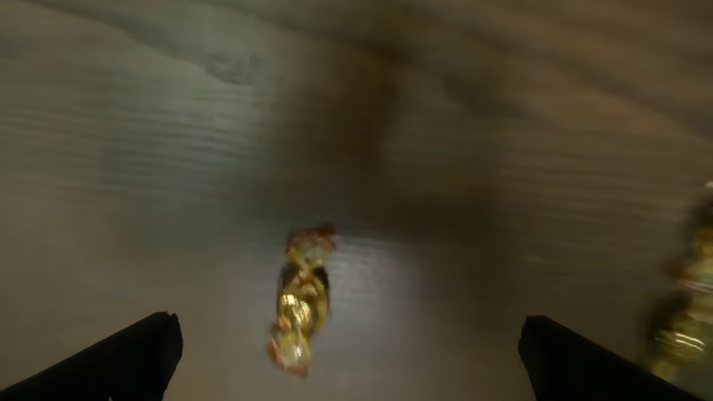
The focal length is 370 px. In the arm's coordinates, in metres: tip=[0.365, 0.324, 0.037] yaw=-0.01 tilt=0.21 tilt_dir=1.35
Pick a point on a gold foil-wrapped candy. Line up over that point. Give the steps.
Gold foil-wrapped candy: pixel (302, 300)
Going straight down, the gripper lands at: (351, 244)
Error right in the picture ≈ -0.019 m
Error up in the picture ≈ -0.016 m
Picture right, in the arm's axes = (cos(yaw), sin(yaw)) = (cos(-0.01), sin(-0.01)) = (1.000, -0.010)
Picture up, in the arm's axes = (-sin(yaw), cos(yaw)) = (0.010, 1.000)
Move = error right × picture right + error up × picture up = -0.019 × (1.000, -0.010) + (-0.016) × (0.010, 1.000) = (-0.019, -0.016) m
Target = tip + move = (0.365, 0.324) + (-0.019, -0.016) = (0.346, 0.308) m
Length of the move = √((-0.019)² + (-0.016)²) = 0.025 m
Already lined up (within 0.02 m)? 0.025 ≥ 0.02, so no
